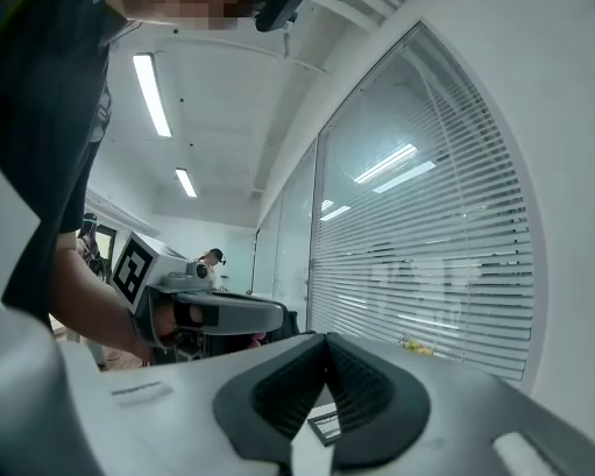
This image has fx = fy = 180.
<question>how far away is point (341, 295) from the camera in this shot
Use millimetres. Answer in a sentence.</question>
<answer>Seen from the camera, point (341, 295) lies at a depth of 818 millimetres.</answer>
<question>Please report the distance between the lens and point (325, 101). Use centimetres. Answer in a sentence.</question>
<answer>The camera is separated from point (325, 101) by 144 centimetres.</answer>
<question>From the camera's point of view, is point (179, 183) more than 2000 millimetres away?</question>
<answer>yes</answer>
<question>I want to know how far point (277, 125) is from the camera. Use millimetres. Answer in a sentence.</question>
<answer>Along the camera's viewing axis, point (277, 125) is 2816 millimetres out.</answer>
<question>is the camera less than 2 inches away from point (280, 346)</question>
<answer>no</answer>
